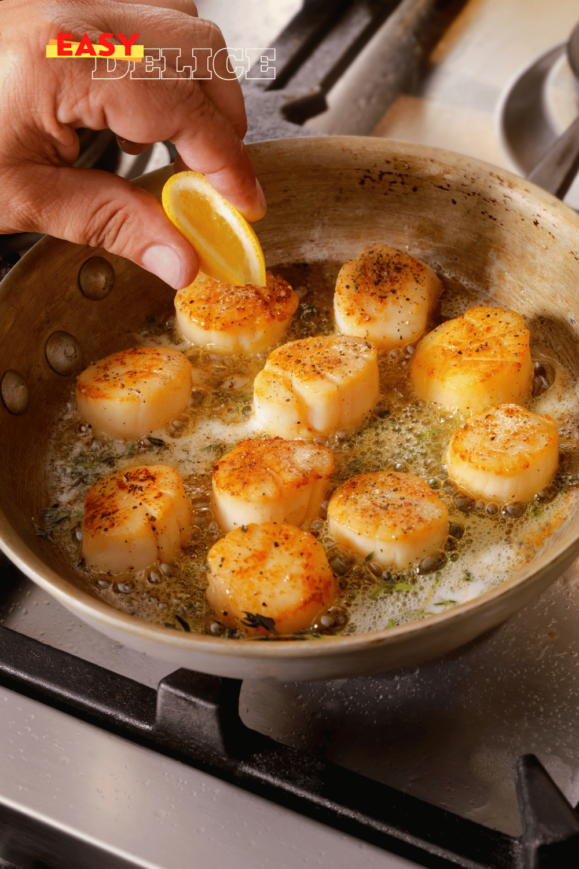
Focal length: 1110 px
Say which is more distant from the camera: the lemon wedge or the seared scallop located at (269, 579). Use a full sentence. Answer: Between the seared scallop located at (269, 579) and the lemon wedge, the one that lies farther from the camera is the lemon wedge.
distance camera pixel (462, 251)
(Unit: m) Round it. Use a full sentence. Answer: Pixel (462, 251) has a depth from the camera of 0.45 metres.
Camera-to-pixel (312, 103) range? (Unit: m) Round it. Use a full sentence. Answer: The range from the camera to pixel (312, 103) is 0.51 metres.
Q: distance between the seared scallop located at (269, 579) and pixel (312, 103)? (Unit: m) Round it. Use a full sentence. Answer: distance from the seared scallop located at (269, 579) to pixel (312, 103) is roughly 0.26 metres
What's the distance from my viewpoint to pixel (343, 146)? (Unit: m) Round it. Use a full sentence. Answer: From the lens, pixel (343, 146) is about 0.44 metres away.
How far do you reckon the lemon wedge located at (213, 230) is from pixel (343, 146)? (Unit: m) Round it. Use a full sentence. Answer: The Euclidean distance from the lemon wedge located at (213, 230) to pixel (343, 146) measures 0.07 metres.
